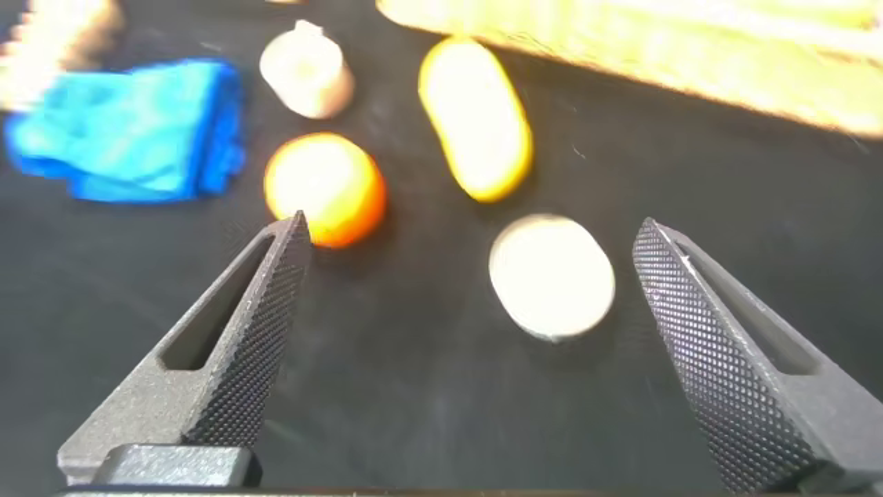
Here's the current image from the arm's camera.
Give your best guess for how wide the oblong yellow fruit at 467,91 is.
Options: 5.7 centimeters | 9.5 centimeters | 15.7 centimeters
5.7 centimeters
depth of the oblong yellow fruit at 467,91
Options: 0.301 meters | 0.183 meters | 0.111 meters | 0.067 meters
0.301 meters
